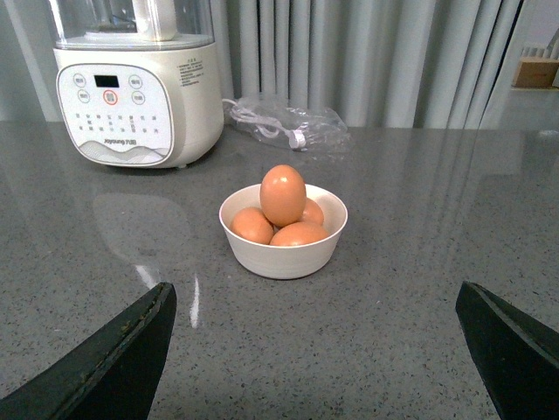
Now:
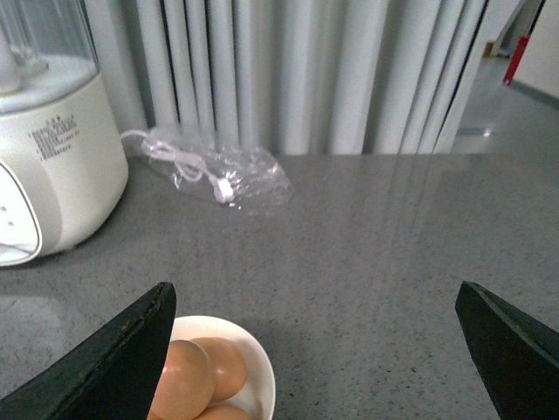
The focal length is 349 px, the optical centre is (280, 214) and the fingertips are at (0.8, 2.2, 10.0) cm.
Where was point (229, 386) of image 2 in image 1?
[312, 219]
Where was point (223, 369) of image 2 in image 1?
[308, 212]
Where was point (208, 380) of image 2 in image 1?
[302, 196]
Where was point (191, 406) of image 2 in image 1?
[290, 206]
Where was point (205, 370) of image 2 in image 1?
[301, 189]
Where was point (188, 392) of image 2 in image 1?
[290, 196]
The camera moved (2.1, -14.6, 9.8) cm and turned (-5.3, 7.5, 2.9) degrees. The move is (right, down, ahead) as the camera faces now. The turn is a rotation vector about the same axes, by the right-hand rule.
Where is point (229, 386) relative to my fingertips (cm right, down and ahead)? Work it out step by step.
In image 1: (312, 219)
Lens distortion: small
Without the rotation = (312, 219) rotated by (5.3, -7.5, -2.9) degrees = (266, 186)
Disparity in y = 186 - 386 = -200 px
Pixels from centre = 186 - 214 = -28 px
Depth = (focal length × move down - pixels from centre × move ahead) / disparity = (349 × (-14.6) - (-28) × 9.8) / (-200) = (-5095.4 - (-274.4)) / (-200) = -4821 / (-200) = 24.1 cm
Right of the camera = (x - centre x) × depth / focal length = (229 - 280) × 24.1 / 349 = -3.5 cm
Down from the camera = (y - centre y) × depth / focal length = (386 - 214) × 24.1 / 349 = 11.9 cm
From the fingertips = (right, down, depth) - fingertips = (-3.5, 11.9, 24.1) - (0.8, 2.2, 10.0) = (-4.3, 9.7, 14.1) cm
Between the fingers? no
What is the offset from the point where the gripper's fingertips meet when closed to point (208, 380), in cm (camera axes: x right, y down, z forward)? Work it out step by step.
In image 1: (302, 196)
Lens distortion: small
Without the rotation = (302, 196) rotated by (5.3, -7.5, -2.9) degrees = (254, 163)
Disparity in y = 163 - 380 = -217 px
Pixels from centre = 163 - 214 = -51 px
Depth = (focal length × move down - pixels from centre × move ahead) / disparity = (349 × (-14.6) - (-51) × 9.8) / (-217) = (-5095.4 - (-499.8)) / (-217) = -4595.6 / (-217) = 21.2 cm
Right of the camera = (x - centre x) × depth / focal length = (208 - 280) × 21.2 / 349 = -4.4 cm
Down from the camera = (y - centre y) × depth / focal length = (380 - 214) × 21.2 / 349 = 10.1 cm
From the fingertips = (right, down, depth) - fingertips = (-4.4, 10.1, 21.2) - (0.8, 2.2, 10.0) = (-5.2, 7.9, 11.2) cm
Between the fingers? no
